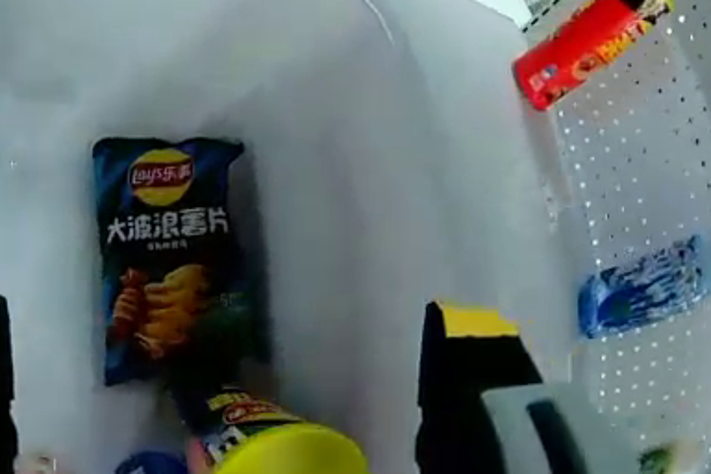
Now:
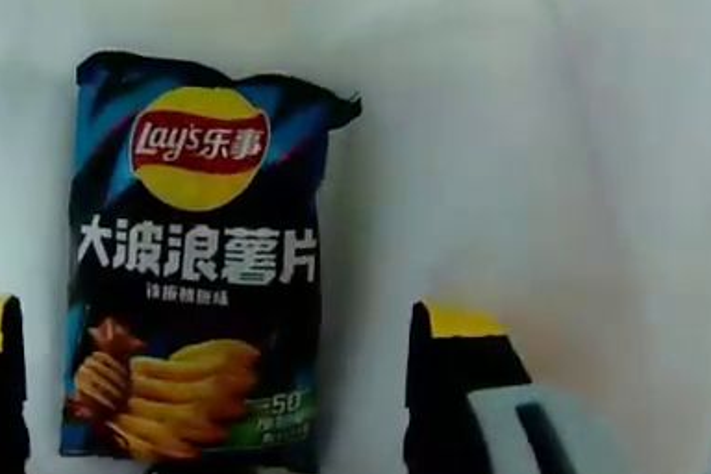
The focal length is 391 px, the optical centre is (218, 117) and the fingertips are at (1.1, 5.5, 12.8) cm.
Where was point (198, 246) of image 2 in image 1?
[168, 221]
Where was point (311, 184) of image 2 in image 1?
[219, 185]
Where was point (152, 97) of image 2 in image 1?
[136, 157]
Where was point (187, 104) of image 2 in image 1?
[153, 158]
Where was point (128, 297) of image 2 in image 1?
[138, 254]
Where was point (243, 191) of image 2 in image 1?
[185, 192]
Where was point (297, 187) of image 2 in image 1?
[212, 187]
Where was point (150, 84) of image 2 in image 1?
[134, 151]
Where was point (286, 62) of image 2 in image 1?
[201, 131]
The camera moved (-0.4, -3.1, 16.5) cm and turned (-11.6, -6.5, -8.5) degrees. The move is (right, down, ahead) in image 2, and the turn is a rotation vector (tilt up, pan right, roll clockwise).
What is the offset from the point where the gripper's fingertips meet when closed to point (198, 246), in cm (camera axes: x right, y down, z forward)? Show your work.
Match in image 1: (168, 221)
Lens distortion: small
Without the rotation = (168, 221) rotated by (11.6, 6.5, 8.5) degrees = (205, 134)
Shift in y = 134 - 246 = -112 px
Pixels from centre = 134 - 117 = 17 px
Depth = (focal length * move down - pixels from centre * move ahead) / shift = (391 * (-3.1) - 17 * 16.5) / (-112) = (-1212.1 - 280.5) / (-112) = -1492.6 / (-112) = 13.3 cm
Right of the camera ~ -0.7 cm
Down from the camera ~ 4.6 cm
Offset = (right, down, depth) - fingertips = (-0.7, 4.6, 13.3) - (1.1, 5.5, 12.8) = (-1.8, -0.9, 0.5) cm
Between the fingers? maybe
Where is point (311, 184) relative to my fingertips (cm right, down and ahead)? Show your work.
Match in image 1: (219, 185)
Lens distortion: small
Without the rotation = (219, 185) rotated by (11.6, 6.5, 8.5) degrees = (259, 108)
Shift in y = 108 - 184 = -76 px
Pixels from centre = 108 - 117 = -9 px
Depth = (focal length * move down - pixels from centre * move ahead) / shift = (391 * (-3.1) - (-9) * 16.5) / (-76) = (-1212.1 - (-148.5)) / (-76) = -1063.6 / (-76) = 14.0 cm
Right of the camera = (x - centre x) * depth / focal length = (311 - 218) * 14.0 / 391 = 3.3 cm
Down from the camera = (y - centre y) * depth / focal length = (184 - 117) * 14.0 / 391 = 2.4 cm
Offset = (right, down, depth) - fingertips = (3.3, 2.4, 14.0) - (1.1, 5.5, 12.8) = (2.2, -3.1, 1.2) cm
Between the fingers? no
